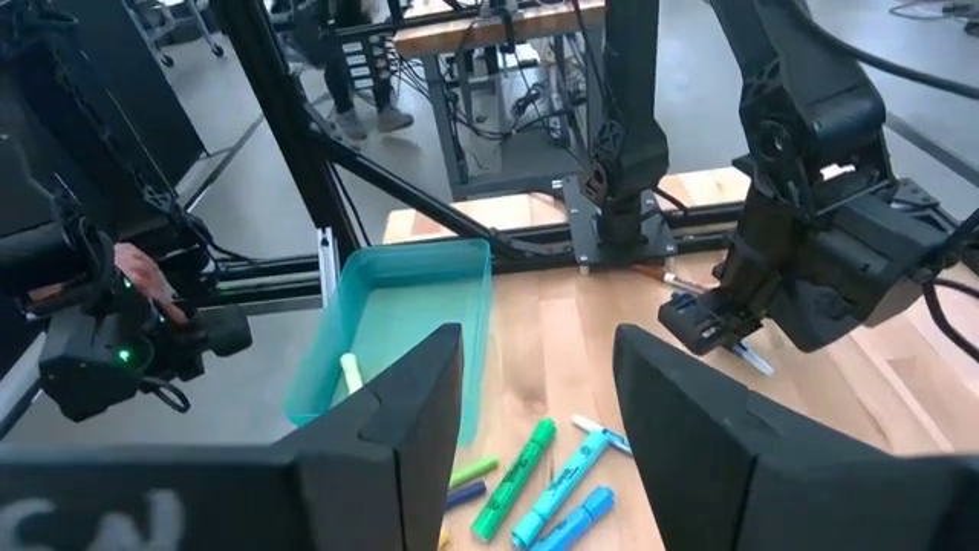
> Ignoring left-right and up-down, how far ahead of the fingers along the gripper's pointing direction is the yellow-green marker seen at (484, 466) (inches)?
10.7
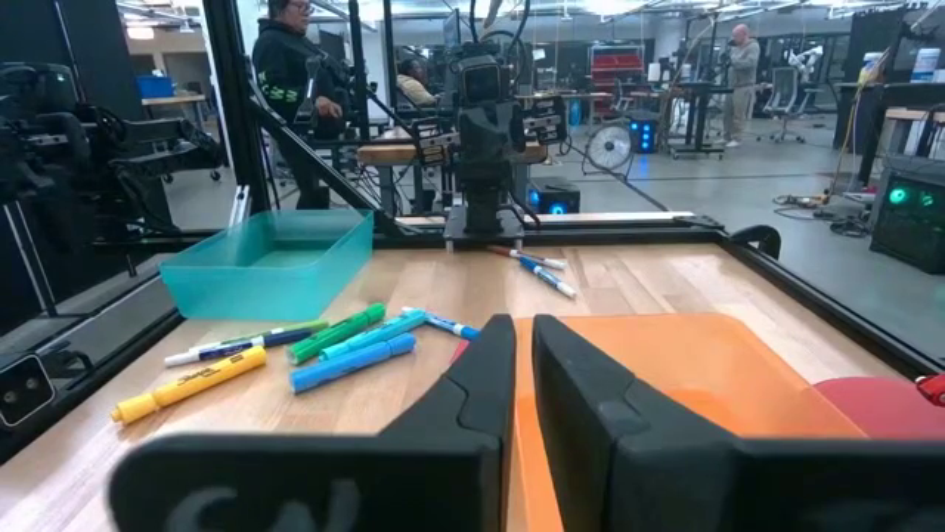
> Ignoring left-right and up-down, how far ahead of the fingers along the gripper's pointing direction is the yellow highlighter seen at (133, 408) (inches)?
8.4
